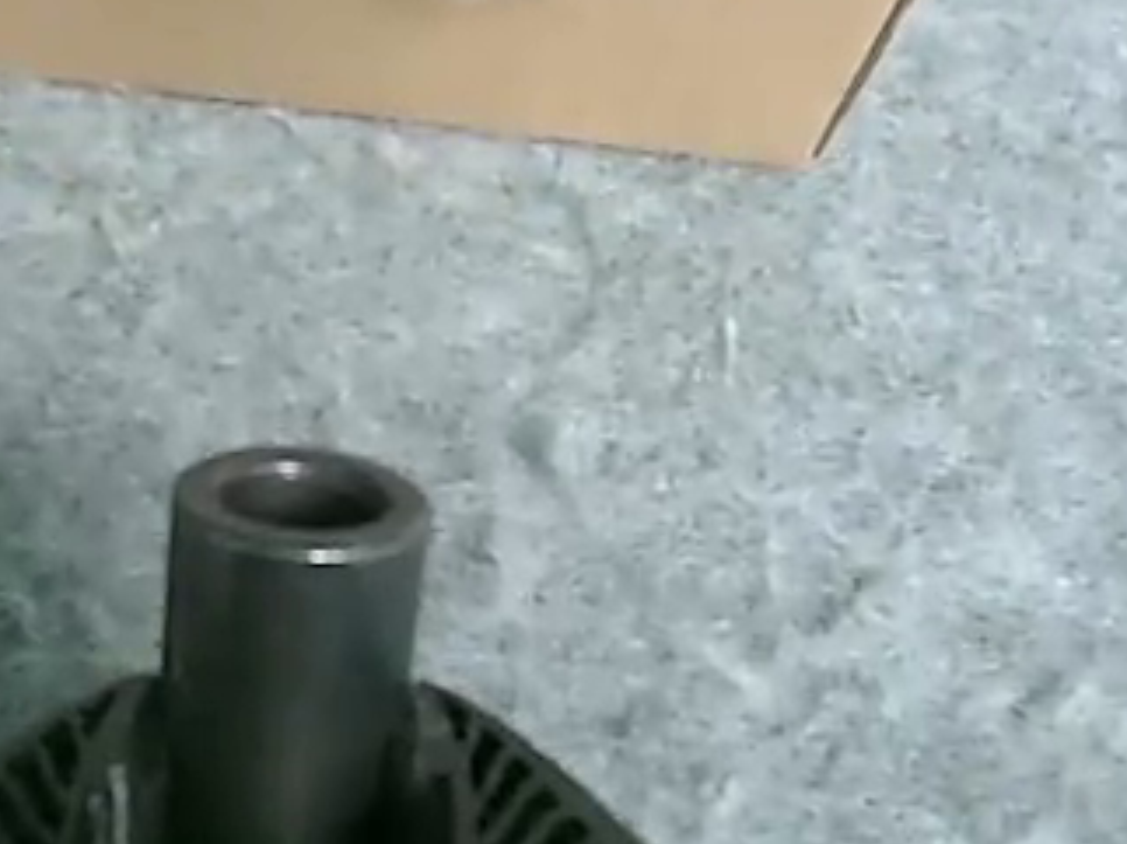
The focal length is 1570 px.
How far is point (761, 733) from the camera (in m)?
0.202
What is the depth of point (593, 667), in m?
0.204
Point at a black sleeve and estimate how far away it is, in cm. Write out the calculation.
Location: (302, 569)
Edges: (167, 701), (404, 718)
Apparent span = √((404 - 167)² + (718 - 701)²) = 238 px
Real span ≈ 1.8 cm
Depth = focal length × real span / apparent span = 1570 × 1.8 / 238 = 11.9 cm
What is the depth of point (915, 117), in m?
0.269
